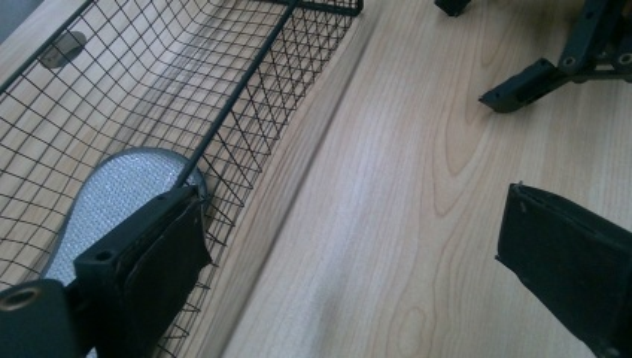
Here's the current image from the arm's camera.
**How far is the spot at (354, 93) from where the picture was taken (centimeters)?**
23.6 centimeters

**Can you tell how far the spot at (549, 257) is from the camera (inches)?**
3.0 inches

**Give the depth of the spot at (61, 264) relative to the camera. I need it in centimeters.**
19.6 centimeters

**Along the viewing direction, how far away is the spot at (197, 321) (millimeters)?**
189 millimeters

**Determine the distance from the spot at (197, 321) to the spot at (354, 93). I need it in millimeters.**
182 millimeters

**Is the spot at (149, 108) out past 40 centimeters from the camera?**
no

